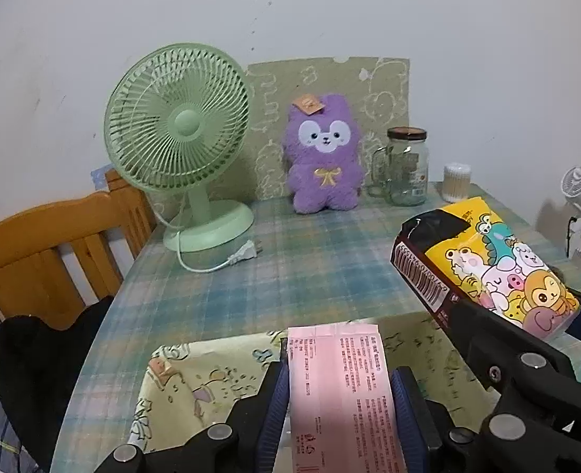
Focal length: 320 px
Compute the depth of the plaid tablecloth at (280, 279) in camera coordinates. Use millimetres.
419mm
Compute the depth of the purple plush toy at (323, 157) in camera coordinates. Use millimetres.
548mm
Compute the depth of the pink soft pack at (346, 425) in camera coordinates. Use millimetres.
96mm
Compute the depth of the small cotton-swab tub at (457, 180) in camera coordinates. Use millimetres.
552mm
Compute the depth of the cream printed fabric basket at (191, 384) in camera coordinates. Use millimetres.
204mm
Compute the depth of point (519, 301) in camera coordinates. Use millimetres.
94mm
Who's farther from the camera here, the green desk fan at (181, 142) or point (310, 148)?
Point (310, 148)
